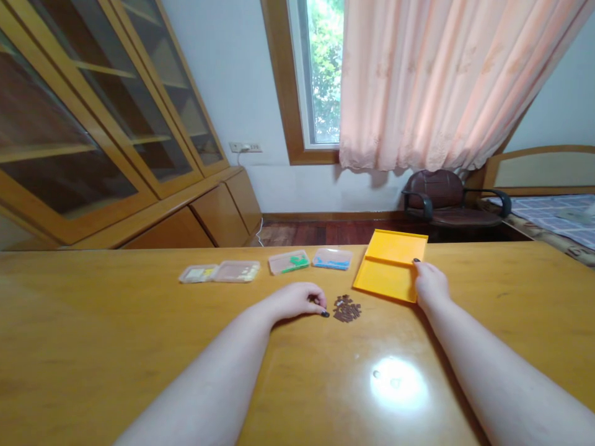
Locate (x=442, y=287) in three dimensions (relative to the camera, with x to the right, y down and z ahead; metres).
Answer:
(0.257, 0.154, 0.308)

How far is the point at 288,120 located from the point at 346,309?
153.1 cm

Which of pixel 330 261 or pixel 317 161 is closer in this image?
pixel 330 261

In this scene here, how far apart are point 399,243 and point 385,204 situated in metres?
1.43

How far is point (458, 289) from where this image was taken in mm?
378

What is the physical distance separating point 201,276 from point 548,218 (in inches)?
71.07

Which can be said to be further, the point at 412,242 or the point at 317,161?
the point at 317,161

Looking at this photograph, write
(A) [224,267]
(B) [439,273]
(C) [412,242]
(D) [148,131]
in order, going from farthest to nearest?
(D) [148,131] → (A) [224,267] → (C) [412,242] → (B) [439,273]

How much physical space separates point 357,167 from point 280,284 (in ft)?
4.55

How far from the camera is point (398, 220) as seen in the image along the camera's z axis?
1731mm

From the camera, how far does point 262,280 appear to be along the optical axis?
0.48m

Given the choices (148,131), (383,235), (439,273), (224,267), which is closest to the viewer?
(439,273)

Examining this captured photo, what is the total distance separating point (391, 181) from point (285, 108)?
3.457 feet

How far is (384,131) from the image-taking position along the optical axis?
122.7cm

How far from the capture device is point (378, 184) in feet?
5.16

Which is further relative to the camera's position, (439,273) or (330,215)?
(330,215)

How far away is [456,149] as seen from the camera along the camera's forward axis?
1244 mm

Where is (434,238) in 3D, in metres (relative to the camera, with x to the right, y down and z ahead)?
(1.255, 0.193, 1.600)

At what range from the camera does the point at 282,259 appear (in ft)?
1.70

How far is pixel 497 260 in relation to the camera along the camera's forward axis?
0.40 metres

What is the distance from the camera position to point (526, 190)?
119.5 centimetres

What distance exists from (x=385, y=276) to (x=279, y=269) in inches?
10.00

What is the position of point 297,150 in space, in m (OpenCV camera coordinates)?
(0.011, -0.731, 1.490)
